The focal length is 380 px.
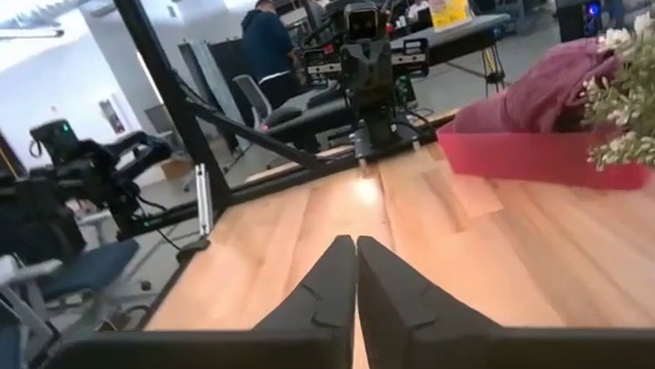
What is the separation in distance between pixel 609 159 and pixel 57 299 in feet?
8.28

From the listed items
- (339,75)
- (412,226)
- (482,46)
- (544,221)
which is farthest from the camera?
(482,46)

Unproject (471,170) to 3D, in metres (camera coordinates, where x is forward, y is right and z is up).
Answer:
(0.547, 0.207, 0.020)

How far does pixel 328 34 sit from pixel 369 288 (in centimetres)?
59.5

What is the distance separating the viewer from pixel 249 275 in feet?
1.68

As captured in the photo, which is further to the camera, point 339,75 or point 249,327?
point 339,75

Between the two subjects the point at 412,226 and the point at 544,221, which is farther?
the point at 412,226

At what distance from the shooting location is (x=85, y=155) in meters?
0.76

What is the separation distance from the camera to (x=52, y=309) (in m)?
2.02

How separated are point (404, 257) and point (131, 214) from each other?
69.1 cm

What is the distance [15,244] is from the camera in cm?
200.2

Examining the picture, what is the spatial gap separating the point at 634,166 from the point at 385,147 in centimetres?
41.1

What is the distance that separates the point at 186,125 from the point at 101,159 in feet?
0.67

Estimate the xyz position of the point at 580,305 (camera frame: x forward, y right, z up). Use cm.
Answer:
(29.3, 19.5, -9.3)

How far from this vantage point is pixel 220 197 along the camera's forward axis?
2.693ft

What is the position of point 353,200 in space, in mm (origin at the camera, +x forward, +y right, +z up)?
(618, 42, -27)

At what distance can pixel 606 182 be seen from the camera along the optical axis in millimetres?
409

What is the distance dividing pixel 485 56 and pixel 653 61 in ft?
3.90

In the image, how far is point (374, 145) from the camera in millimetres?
759

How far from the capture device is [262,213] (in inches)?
28.21

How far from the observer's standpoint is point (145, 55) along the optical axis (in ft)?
2.32

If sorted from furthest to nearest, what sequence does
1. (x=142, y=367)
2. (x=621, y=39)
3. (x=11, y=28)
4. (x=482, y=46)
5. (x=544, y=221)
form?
1. (x=11, y=28)
2. (x=482, y=46)
3. (x=544, y=221)
4. (x=621, y=39)
5. (x=142, y=367)

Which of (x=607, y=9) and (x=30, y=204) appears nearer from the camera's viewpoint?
(x=30, y=204)
